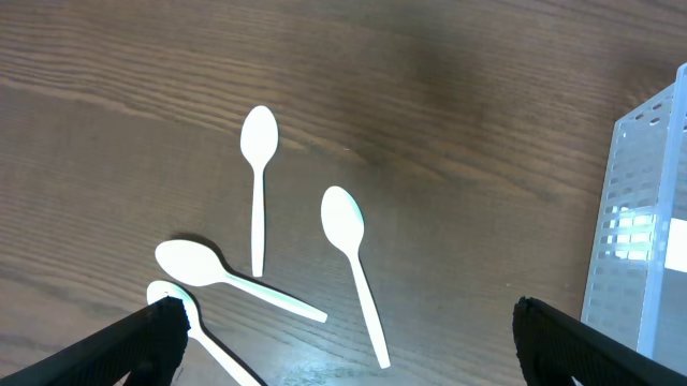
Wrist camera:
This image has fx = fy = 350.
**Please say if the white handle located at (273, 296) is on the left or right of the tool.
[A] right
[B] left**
B

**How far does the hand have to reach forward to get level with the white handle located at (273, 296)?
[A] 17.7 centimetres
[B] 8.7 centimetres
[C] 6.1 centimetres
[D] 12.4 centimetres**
A

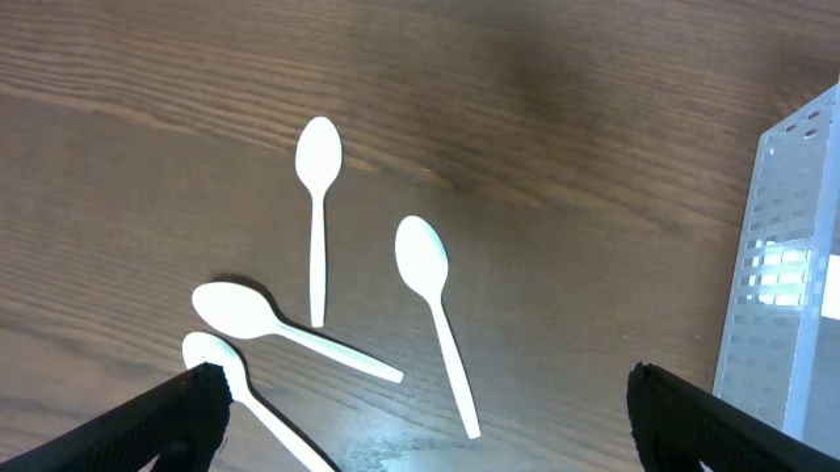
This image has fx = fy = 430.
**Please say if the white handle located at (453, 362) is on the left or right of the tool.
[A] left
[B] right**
B

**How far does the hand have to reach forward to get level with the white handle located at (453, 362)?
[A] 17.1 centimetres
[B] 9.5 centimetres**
A

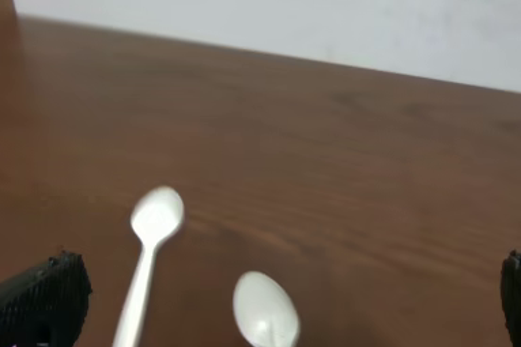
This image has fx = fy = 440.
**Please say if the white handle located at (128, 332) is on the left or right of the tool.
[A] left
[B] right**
A

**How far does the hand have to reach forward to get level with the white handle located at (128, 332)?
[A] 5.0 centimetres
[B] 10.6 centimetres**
B

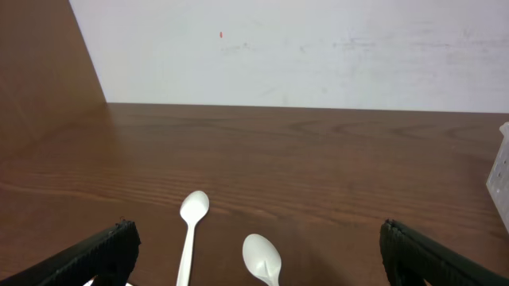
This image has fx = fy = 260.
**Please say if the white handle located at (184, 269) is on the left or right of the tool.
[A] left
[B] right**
A

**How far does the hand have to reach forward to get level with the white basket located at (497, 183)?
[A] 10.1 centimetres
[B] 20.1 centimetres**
B

